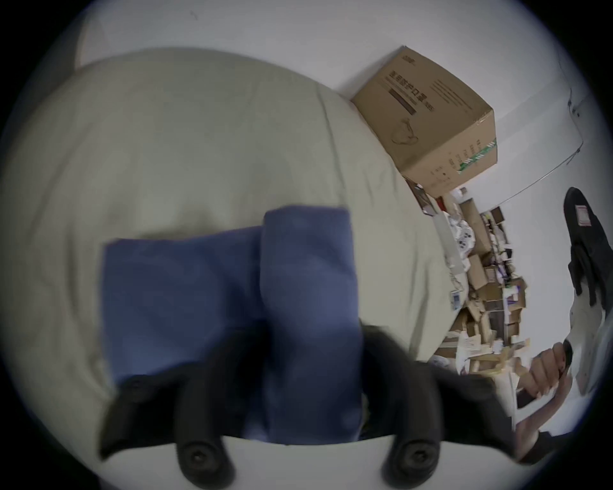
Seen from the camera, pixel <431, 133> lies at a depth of 50 cm.
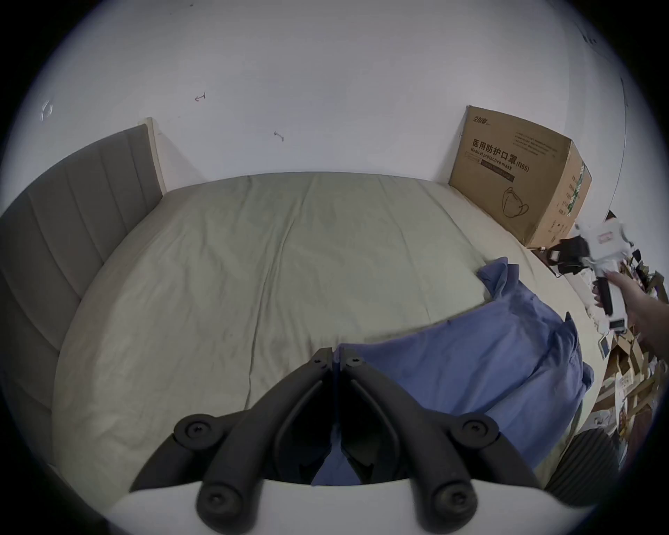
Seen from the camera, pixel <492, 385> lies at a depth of 20 cm.
